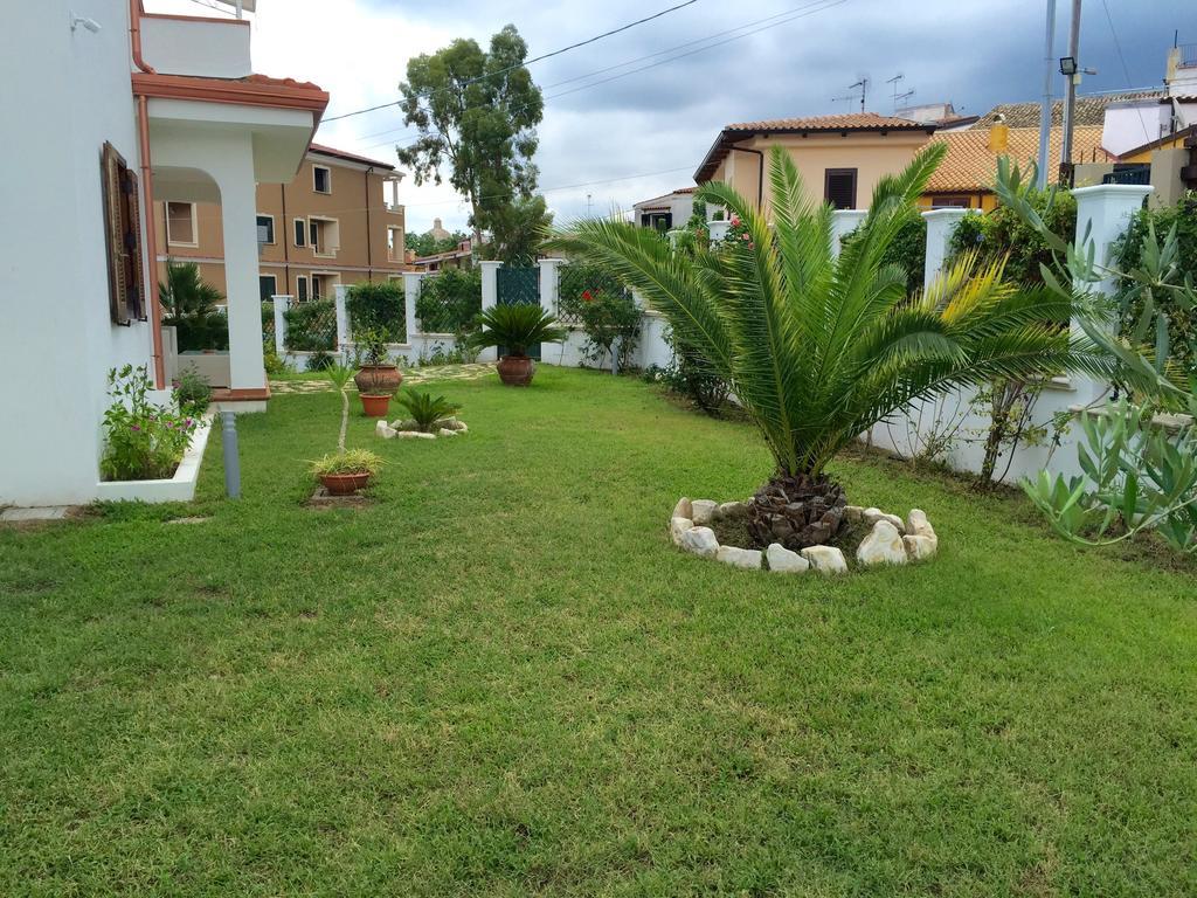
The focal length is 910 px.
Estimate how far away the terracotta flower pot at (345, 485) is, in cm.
694.9
